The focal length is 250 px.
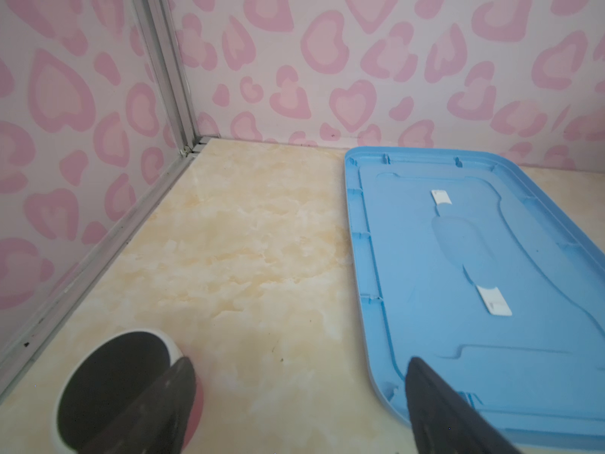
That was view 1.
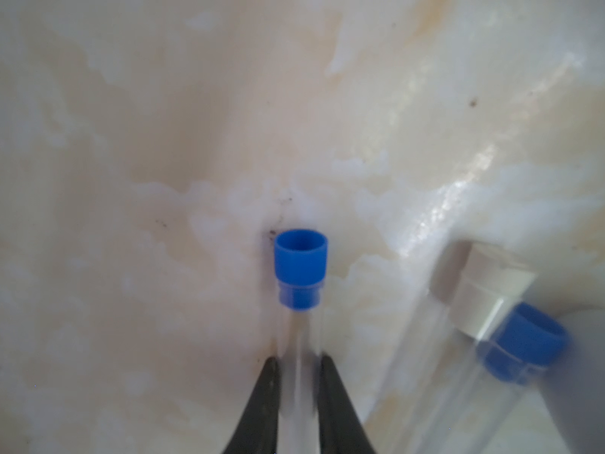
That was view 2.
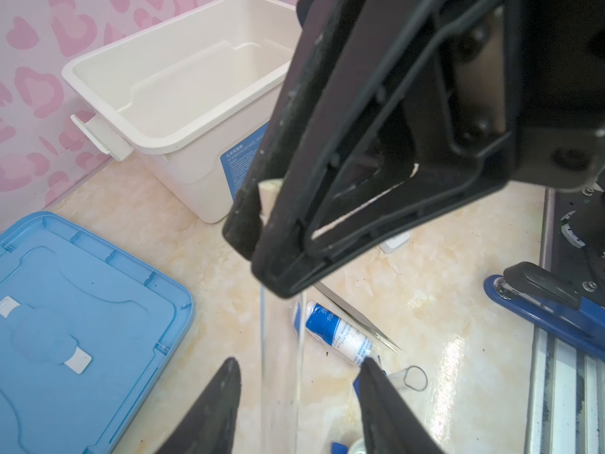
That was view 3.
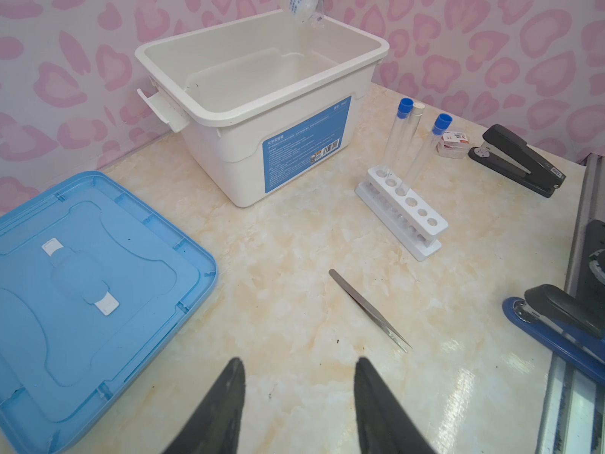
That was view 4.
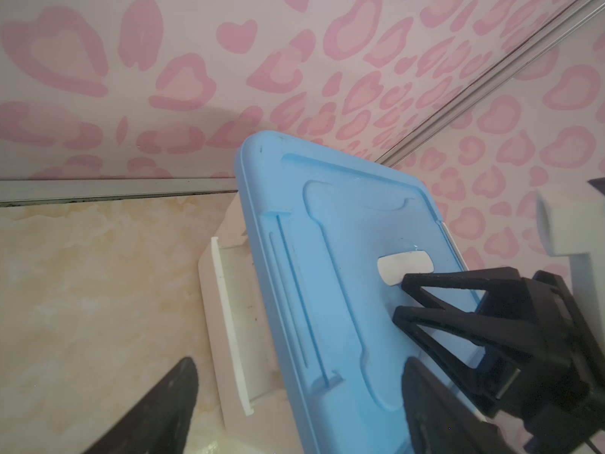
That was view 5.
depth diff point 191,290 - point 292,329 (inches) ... 5.7
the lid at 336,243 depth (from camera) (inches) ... 7.6
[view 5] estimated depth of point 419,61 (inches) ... 15.3
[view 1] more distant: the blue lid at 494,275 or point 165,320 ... blue lid at 494,275
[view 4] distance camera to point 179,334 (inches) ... 12.1
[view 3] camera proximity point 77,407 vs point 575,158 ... point 575,158
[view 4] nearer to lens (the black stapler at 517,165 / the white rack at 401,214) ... white rack
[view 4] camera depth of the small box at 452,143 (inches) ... 20.0
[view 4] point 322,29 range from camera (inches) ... 18.7
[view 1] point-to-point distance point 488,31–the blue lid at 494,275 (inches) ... 11.8
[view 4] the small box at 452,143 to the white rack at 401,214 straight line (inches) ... 9.5
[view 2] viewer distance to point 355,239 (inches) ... 3.1
